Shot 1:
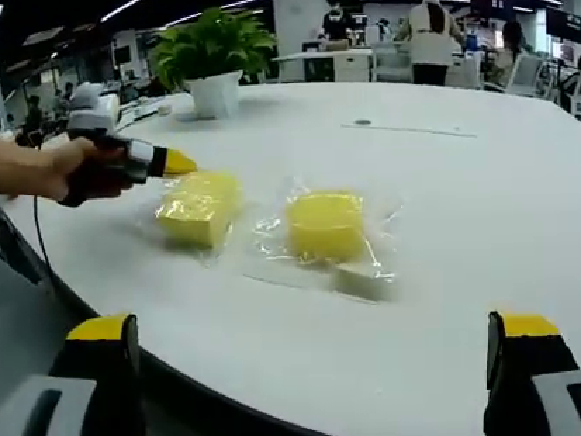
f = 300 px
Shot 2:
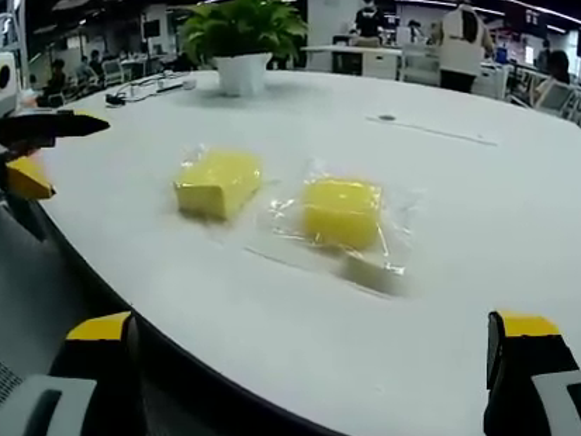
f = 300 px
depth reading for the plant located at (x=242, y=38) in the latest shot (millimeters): 700
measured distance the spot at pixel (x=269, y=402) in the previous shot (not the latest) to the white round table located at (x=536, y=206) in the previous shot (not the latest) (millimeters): 383
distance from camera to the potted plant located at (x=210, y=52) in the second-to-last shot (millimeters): 691
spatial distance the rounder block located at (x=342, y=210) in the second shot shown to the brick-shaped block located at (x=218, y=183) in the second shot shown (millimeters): 135
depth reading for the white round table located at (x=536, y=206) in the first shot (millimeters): 293
